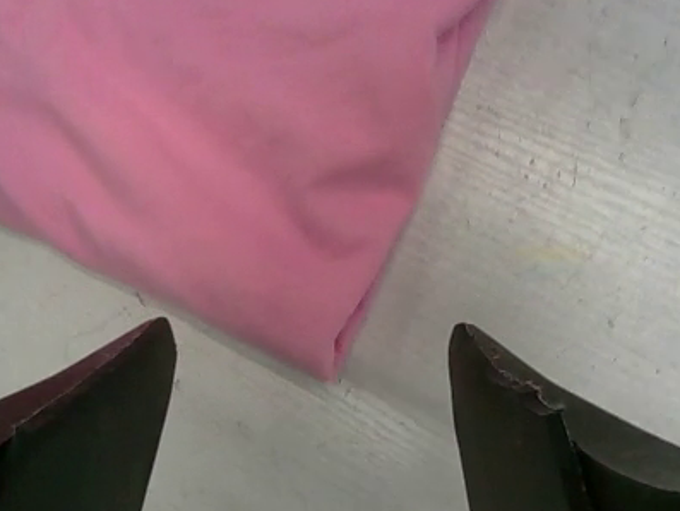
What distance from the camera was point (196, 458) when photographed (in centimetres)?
23.9

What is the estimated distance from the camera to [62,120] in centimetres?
24.6

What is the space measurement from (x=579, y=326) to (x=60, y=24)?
21.1cm

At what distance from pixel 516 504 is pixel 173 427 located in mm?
169

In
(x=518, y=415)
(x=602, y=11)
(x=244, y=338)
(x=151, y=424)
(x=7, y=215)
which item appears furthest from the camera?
(x=7, y=215)

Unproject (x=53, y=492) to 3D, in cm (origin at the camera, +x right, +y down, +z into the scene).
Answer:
(-3.8, 3.2, 8.8)

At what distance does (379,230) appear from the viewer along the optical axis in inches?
8.52

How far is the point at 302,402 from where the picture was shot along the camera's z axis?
230 millimetres

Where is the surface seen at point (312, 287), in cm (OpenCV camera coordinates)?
(-0.9, 1.1, 22.2)

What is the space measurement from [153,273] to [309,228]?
0.198 ft

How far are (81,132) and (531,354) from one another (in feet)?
0.577

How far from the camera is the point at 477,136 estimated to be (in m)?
0.215

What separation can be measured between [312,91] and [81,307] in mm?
116

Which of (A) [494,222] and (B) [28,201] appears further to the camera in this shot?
(B) [28,201]

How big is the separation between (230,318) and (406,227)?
68mm

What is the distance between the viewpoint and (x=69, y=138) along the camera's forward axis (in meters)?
0.246

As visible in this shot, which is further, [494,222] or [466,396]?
[494,222]

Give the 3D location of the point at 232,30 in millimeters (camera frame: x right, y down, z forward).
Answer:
(-37, -77, 231)

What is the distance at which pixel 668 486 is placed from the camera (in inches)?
2.40

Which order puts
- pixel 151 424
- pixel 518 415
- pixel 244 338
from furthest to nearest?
pixel 244 338, pixel 151 424, pixel 518 415

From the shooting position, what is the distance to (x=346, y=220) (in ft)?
0.717

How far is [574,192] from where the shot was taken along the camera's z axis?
0.685ft

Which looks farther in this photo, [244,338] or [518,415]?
[244,338]
